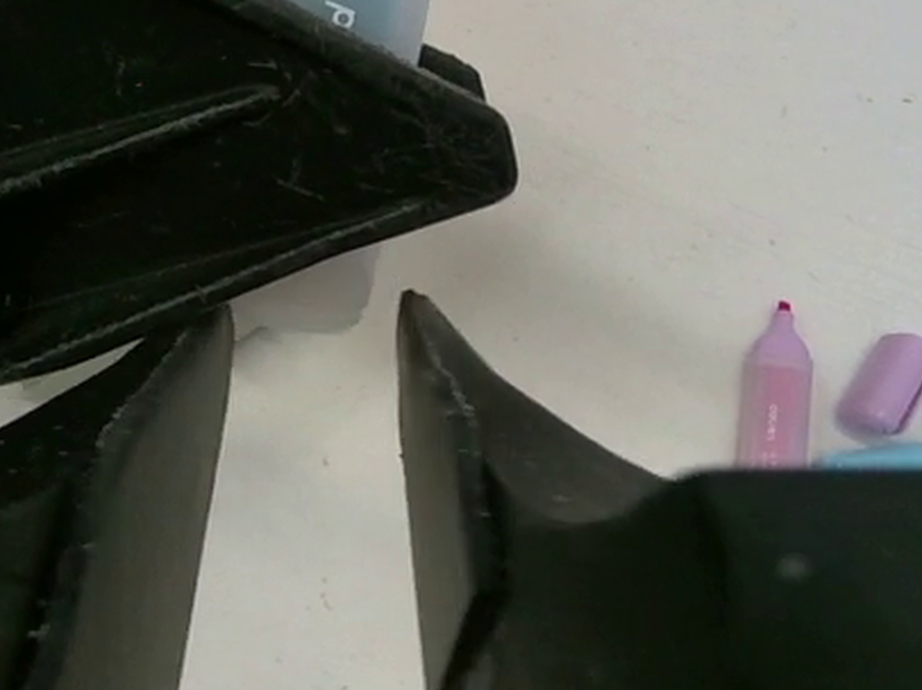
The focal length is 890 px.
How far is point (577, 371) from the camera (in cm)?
38.2
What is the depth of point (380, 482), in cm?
38.0
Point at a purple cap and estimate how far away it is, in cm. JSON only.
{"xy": [877, 407], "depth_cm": 32.8}
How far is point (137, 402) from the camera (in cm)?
9.7
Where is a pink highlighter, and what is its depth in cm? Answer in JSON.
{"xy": [782, 364], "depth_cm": 34.9}
